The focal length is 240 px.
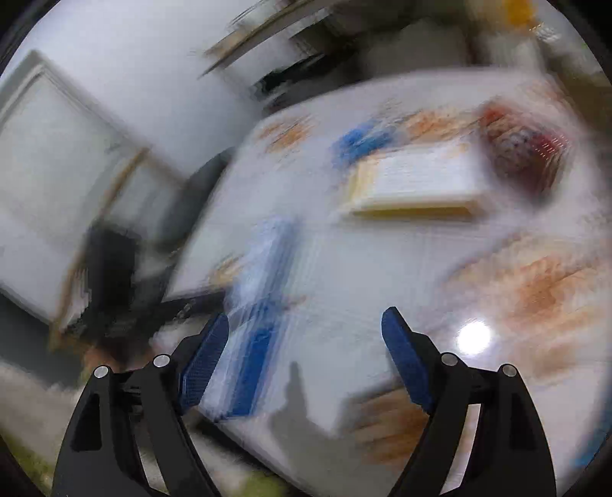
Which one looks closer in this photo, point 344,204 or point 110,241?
point 110,241

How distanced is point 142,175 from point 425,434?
5.830ft

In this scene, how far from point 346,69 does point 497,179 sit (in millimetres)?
983

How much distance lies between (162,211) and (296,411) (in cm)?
167.3

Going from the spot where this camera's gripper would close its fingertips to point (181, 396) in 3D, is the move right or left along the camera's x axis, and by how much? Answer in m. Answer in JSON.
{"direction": "left", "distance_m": 0.042}

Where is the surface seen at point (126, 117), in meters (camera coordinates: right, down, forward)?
(-1.048, -0.805, 0.926)

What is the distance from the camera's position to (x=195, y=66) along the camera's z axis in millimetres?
1080

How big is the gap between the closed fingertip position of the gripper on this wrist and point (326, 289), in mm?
82

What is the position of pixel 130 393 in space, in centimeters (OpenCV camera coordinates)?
(-6.2, 5.0, 5.5)

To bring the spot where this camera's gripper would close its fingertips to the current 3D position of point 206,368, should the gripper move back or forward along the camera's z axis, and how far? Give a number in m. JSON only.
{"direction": "back", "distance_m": 0.046}

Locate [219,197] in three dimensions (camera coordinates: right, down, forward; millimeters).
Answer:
(-168, -112, 446)

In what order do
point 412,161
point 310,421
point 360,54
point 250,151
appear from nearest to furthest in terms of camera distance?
point 310,421, point 412,161, point 250,151, point 360,54

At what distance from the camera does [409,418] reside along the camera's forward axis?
0.387 feet

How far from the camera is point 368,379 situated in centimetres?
14.9

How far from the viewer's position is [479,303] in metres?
0.129

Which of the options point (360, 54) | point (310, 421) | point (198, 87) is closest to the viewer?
point (310, 421)

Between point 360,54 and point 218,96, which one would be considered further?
point 218,96

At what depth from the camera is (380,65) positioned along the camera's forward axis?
73.3 cm

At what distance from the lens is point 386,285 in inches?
7.03

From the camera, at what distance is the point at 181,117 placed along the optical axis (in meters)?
1.159

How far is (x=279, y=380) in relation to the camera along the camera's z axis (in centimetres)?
18.5

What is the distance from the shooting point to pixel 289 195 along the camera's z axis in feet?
1.023

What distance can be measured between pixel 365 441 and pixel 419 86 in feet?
1.515

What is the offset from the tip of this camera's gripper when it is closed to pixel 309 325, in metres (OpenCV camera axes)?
(0.005, 0.027, 0.071)

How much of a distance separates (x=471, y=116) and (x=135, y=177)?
174.3 centimetres

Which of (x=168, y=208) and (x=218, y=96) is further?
(x=168, y=208)
